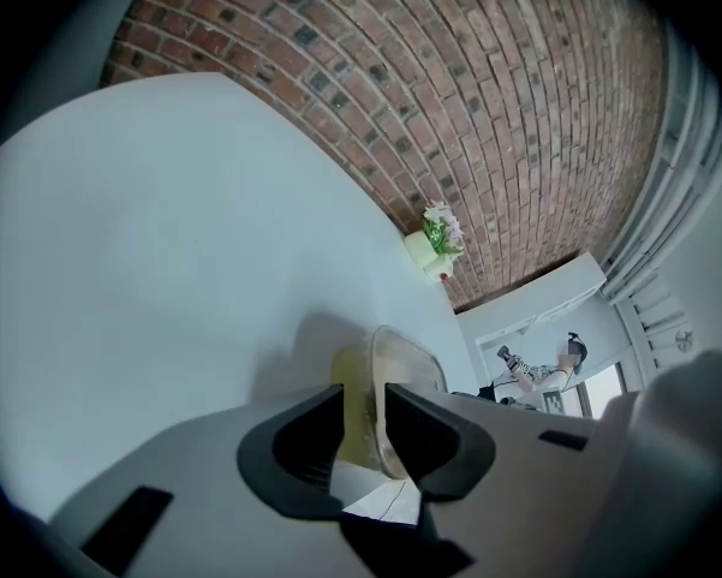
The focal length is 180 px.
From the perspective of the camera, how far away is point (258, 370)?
10.3cm

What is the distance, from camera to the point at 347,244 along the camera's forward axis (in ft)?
0.90

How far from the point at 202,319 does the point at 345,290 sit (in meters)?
0.15

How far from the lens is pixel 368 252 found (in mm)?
320

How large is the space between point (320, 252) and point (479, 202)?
66.1cm

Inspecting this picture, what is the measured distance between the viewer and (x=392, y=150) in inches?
16.24

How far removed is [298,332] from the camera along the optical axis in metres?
0.14

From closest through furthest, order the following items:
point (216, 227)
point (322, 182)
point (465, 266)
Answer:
point (216, 227), point (322, 182), point (465, 266)

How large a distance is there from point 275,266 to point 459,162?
59.0 centimetres

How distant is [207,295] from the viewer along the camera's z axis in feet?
0.32

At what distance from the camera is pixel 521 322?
101.4 cm

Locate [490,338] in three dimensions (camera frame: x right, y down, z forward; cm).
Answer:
(102.2, 38.4, 120.9)

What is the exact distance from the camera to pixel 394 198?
53.9 centimetres

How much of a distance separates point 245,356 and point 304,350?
0.05 m

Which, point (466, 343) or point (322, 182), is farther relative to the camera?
point (466, 343)

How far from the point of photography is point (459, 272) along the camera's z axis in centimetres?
93.6

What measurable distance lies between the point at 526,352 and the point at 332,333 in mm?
2383

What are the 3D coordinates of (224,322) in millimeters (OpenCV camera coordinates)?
(-88, 21, 100)

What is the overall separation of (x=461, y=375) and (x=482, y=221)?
0.60m

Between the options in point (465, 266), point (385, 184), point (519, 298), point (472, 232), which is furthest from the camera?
point (519, 298)

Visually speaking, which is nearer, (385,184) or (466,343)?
(385,184)

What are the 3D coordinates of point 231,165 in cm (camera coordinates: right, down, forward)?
(-13.9, -13.3, 15.0)
